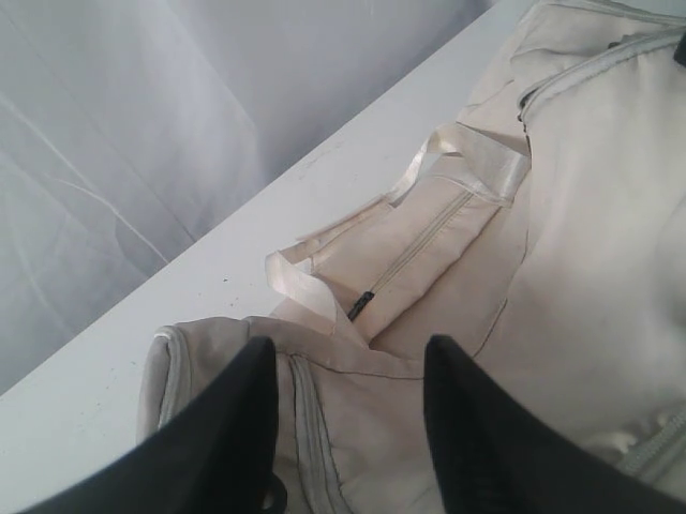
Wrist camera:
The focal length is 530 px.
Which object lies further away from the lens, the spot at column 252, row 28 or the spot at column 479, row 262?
The spot at column 252, row 28.

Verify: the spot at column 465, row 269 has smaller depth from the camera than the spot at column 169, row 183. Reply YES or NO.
YES.

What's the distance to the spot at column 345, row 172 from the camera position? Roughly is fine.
682 mm.

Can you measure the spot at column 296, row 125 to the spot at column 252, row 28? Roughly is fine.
152 mm.

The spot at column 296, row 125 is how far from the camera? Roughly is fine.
800 mm.

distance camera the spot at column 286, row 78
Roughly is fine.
762 mm.

